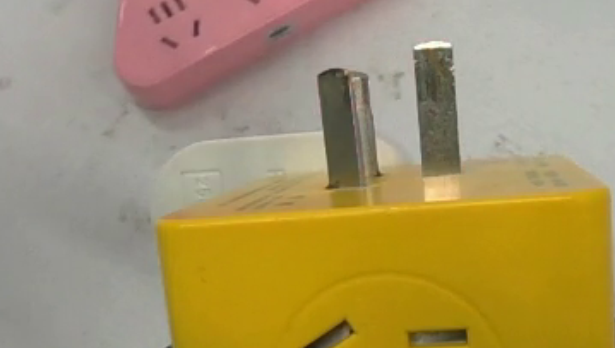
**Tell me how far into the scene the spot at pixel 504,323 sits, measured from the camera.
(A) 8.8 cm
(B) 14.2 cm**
A

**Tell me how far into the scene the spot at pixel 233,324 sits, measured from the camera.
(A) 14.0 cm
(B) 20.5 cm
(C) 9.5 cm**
C

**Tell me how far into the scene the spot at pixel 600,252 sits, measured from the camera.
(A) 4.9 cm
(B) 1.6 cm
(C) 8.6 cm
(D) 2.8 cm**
C

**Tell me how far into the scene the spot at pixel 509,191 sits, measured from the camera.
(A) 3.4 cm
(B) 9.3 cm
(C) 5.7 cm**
B

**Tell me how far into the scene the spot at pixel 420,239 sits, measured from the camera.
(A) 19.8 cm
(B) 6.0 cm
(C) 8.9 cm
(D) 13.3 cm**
C

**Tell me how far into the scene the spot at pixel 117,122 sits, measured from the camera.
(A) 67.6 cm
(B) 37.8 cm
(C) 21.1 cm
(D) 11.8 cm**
B

